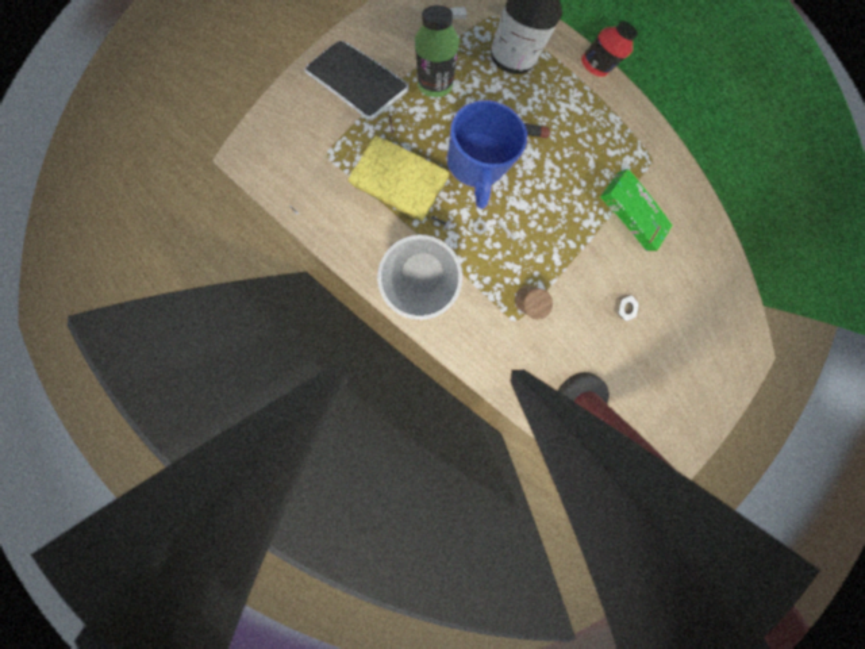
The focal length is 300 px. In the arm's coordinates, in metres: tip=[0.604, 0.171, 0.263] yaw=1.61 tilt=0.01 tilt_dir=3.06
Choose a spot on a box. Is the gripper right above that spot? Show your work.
Box: at (637, 210)
Where the gripper would land: (430, 300)
Offset right in the image ≈ 0.279 m
Offset up in the image ≈ 0.137 m
Image right, in the arm's axes = (cos(yaw), sin(yaw)) = (cos(1.61), sin(1.61)) = (-0.039, 0.999)
Image up, in the arm's axes = (-sin(yaw), cos(yaw)) = (-0.999, -0.039)
Move = offset right × image right + offset up × image up = 0.279 × (-0.039, 0.999) + 0.137 × (-0.999, -0.039) = (-0.148, 0.273) m
New position = tip + move = (0.604, 0.171) + (-0.148, 0.273) = (0.456, 0.444) m
Distance to move = √((-0.148)² + 0.273²) = 0.311 m
Lined up (within 0.02 m)? 0.311 ≥ 0.02, so no
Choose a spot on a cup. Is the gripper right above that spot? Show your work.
Cup: at (419, 277)
Where the gripper would land: (430, 300)
Offset right in the image ≈ -0.015 m
Offset up in the image ≈ 0.024 m
Image right, in the arm's axes = (cos(yaw), sin(yaw)) = (cos(1.61), sin(1.61)) = (-0.039, 0.999)
Image up, in the arm's axes = (-sin(yaw), cos(yaw)) = (-0.999, -0.039)
Move = offset right × image right + offset up × image up = -0.015 × (-0.039, 0.999) + 0.024 × (-0.999, -0.039) = (-0.023, -0.016) m
New position = tip + move = (0.604, 0.171) + (-0.023, -0.016) = (0.581, 0.155) m
Distance to move = √((-0.023)² + (-0.016)²) = 0.028 m
Lined up (within 0.02 m)? 0.028 ≥ 0.02, so no
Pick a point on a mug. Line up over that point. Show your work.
Mug: at (485, 143)
Where the gripper would land: (430, 300)
Offset right in the image ≈ 0.065 m
Offset up in the image ≈ 0.203 m
Image right, in the arm's axes = (cos(yaw), sin(yaw)) = (cos(1.61), sin(1.61)) = (-0.039, 0.999)
Image up, in the arm's axes = (-sin(yaw), cos(yaw)) = (-0.999, -0.039)
Move = offset right × image right + offset up × image up = 0.065 × (-0.039, 0.999) + 0.203 × (-0.999, -0.039) = (-0.205, 0.057) m
New position = tip + move = (0.604, 0.171) + (-0.205, 0.057) = (0.399, 0.228) m
Distance to move = √((-0.205)² + 0.057²) = 0.213 m
Lined up already (within 0.02 m)? 0.213 ≥ 0.02, so no
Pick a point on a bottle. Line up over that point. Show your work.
Bottle: at (435, 52)
Where the gripper would land: (430, 300)
Offset right in the image ≈ -0.002 m
Offset up in the image ≈ 0.274 m
Image right, in the arm's axes = (cos(yaw), sin(yaw)) = (cos(1.61), sin(1.61)) = (-0.039, 0.999)
Image up, in the arm's axes = (-sin(yaw), cos(yaw)) = (-0.999, -0.039)
Move = offset right × image right + offset up × image up = -0.002 × (-0.039, 0.999) + 0.274 × (-0.999, -0.039) = (-0.274, -0.013) m
New position = tip + move = (0.604, 0.171) + (-0.274, -0.013) = (0.330, 0.158) m
Distance to move = √((-0.274)² + (-0.013)²) = 0.274 m
Lined up already (within 0.02 m)? 0.274 ≥ 0.02, so no
